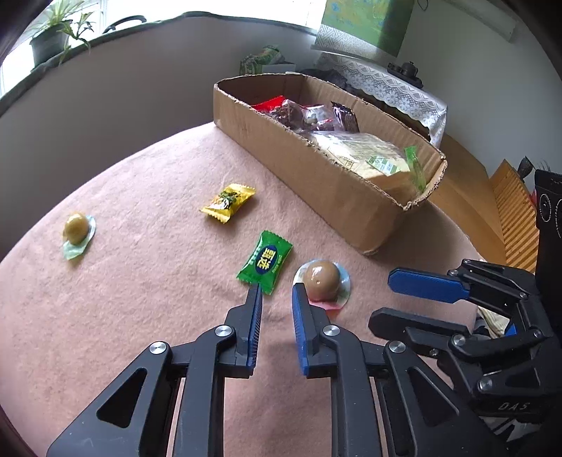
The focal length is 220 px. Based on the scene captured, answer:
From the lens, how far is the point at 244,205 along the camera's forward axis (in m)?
0.18

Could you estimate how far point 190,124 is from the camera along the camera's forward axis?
2.165ft

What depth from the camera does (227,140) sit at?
23.5 centimetres

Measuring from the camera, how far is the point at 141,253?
5.53 inches

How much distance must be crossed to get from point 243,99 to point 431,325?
1.020ft

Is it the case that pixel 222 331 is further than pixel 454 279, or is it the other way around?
pixel 454 279

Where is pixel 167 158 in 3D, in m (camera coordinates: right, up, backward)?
(-0.120, 0.082, -0.205)

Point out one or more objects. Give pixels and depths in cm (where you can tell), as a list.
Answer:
- yellow candy (228, 203): 16.6 cm
- olive ball snack (76, 229)
- green candy (265, 263): 14.8 cm
- cardboard box (316, 183): 16.1 cm

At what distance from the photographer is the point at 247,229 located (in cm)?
16.8

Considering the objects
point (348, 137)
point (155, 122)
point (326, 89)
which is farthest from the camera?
point (155, 122)

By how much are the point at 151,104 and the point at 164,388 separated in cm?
71.0

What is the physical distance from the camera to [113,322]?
10.7cm

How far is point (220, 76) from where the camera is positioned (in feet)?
1.96

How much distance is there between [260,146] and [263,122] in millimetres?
32

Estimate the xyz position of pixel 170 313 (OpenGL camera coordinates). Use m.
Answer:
(-0.069, -0.051, -0.121)

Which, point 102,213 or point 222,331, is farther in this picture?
point 102,213

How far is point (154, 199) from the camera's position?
17.1cm

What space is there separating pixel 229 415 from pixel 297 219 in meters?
0.15
